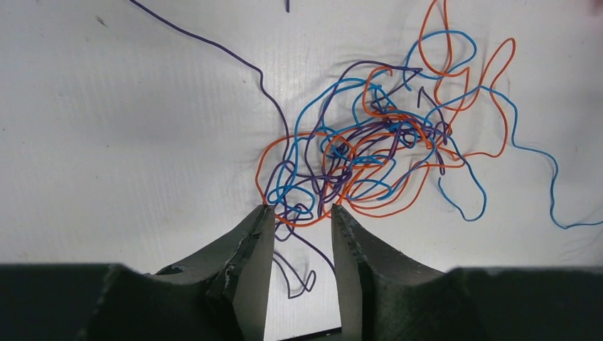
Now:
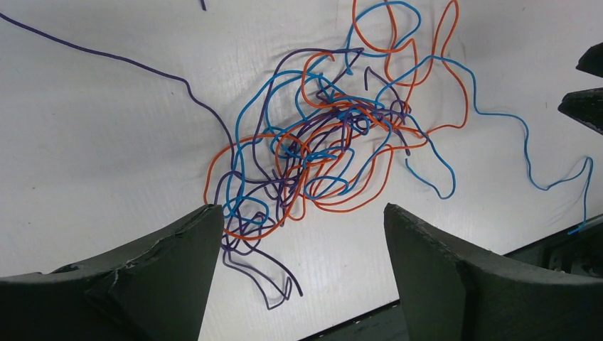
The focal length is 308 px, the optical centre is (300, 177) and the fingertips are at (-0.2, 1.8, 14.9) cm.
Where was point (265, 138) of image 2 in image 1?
[317, 136]
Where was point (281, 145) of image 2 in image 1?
[331, 145]
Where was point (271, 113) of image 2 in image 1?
[327, 114]
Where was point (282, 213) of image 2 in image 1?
[321, 208]
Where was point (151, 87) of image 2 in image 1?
[227, 72]
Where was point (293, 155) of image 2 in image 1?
[340, 156]
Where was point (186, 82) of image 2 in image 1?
[261, 74]
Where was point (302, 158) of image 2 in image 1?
[348, 160]
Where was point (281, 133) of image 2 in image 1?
[334, 134]
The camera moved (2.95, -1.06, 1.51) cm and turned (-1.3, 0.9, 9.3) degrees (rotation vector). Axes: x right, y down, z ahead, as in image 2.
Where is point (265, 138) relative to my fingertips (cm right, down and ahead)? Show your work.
In image 1: (317, 136)
Lens distortion: small
Without the rotation = (317, 136) rotated by (1.3, -0.9, -9.3) degrees = (305, 127)
Parallax in x = 305 - 265 = 40 px
Pixels from centre = 305 - 300 = 5 px
Depth = (focal length · move right - pixels from centre · move ahead) / parallax = (308 · 2.95 - 5 · 1.51) / 40 = (908.6 - 7.55) / 40 = 901.05 / 40 = 22.5 cm
Right of the camera = (x - centre x) · depth / focal length = (265 - 300) · 22.5 / 308 = -2.6 cm
Down from the camera = (y - centre y) · depth / focal length = (138 - 177) · 22.5 / 308 = -2.8 cm
Offset = (right, down, depth) - fingertips = (-2.6, -2.8, 22.5) - (-0.2, 1.8, 14.9) = (-2.4, -4.6, 7.6) cm
If I closed now, would that point be between the fingertips? no
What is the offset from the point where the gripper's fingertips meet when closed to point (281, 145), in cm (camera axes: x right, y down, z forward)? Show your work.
In image 1: (331, 145)
Lens distortion: small
Without the rotation = (331, 145) rotated by (1.3, -0.9, -9.3) degrees = (320, 134)
Parallax in x = 320 - 281 = 39 px
Pixels from centre = 320 - 300 = 20 px
Depth = (focal length · move right - pixels from centre · move ahead) / parallax = (308 · 2.95 - 20 · 1.51) / 39 = (908.6 - 30.2) / 39 = 878.4 / 39 = 22.5 cm
Right of the camera = (x - centre x) · depth / focal length = (281 - 300) · 22.5 / 308 = -1.4 cm
Down from the camera = (y - centre y) · depth / focal length = (145 - 177) · 22.5 / 308 = -2.3 cm
Offset = (right, down, depth) - fingertips = (-1.4, -2.3, 22.5) - (-0.2, 1.8, 14.9) = (-1.2, -4.1, 7.6) cm
If I closed now, would that point be between the fingertips? no
